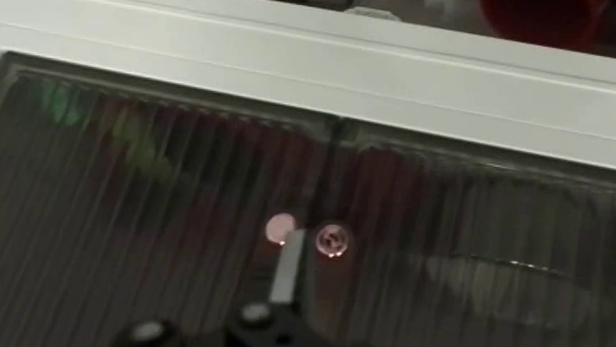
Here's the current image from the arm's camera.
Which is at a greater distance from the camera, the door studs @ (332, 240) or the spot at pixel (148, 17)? spot at pixel (148, 17)
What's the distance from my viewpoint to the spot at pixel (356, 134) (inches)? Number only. 11.9
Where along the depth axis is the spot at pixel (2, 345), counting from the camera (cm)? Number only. 29.8
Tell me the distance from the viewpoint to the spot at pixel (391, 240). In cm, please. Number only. 28.2
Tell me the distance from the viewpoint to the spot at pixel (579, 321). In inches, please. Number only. 10.0
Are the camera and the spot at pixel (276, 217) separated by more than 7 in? yes
